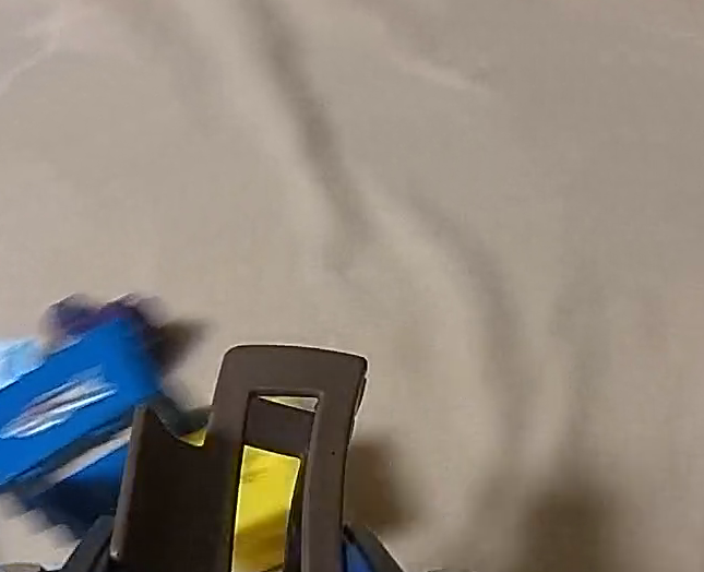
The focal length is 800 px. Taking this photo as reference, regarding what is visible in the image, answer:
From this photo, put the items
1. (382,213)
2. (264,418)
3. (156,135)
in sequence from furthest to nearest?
(156,135)
(382,213)
(264,418)

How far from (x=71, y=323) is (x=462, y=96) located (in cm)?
20.6

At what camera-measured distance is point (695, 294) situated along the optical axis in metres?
0.283

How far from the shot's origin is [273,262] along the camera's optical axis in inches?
12.74

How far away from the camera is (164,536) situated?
118 mm

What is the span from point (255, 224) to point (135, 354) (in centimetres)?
12.8

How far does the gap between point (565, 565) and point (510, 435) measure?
1.87 inches

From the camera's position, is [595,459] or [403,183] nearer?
[595,459]

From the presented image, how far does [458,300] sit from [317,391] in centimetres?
15.4

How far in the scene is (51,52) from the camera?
1.759 feet

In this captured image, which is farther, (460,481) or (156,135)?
(156,135)

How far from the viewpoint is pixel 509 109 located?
0.366 m

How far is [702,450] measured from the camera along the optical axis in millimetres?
243

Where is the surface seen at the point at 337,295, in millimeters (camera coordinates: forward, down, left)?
(306, 3, 5)

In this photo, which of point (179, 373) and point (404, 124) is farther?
point (404, 124)

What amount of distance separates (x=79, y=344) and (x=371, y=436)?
0.324ft

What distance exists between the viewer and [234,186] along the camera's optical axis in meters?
0.361

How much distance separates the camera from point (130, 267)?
1.128 ft

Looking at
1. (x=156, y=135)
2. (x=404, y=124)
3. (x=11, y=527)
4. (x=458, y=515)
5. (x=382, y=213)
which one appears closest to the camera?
(x=458, y=515)

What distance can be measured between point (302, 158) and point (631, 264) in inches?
5.89

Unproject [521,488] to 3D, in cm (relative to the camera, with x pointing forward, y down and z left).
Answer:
(24.4, 6.1, -5.3)

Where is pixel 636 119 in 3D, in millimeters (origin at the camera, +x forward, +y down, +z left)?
(354, -77, -132)

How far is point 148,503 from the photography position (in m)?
0.120
